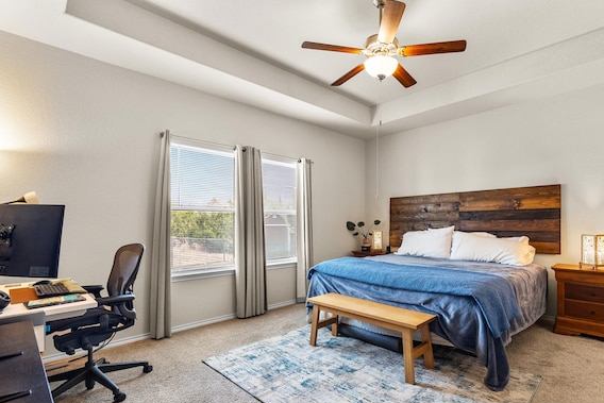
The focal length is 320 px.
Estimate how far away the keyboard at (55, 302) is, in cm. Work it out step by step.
Edge pixels: (25, 306), (85, 296)
Physical size ≈ 32.8 cm
Size in pixels = √((85 - 25)² + (306 - 296)²) = 61 px
Distance from the camera = focal length · physical size / size in pixels = 320 · 32.8 / 61 = 172.1 cm
